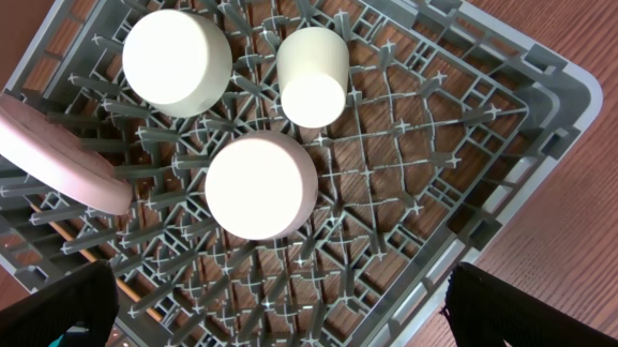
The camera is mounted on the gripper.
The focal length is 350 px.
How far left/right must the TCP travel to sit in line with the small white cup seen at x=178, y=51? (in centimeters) left by 10.7 cm
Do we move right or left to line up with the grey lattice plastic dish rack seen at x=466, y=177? right
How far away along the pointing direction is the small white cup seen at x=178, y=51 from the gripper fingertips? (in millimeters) 293 mm
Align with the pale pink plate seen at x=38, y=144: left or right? left
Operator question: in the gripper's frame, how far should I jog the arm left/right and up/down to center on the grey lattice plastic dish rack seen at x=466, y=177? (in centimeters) right by 19.8 cm, down by 10.7 cm
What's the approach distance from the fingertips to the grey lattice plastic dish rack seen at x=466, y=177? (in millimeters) 257 mm
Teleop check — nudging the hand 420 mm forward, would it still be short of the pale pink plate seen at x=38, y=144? no
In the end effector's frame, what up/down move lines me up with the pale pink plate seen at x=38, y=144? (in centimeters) down by 3.7 cm
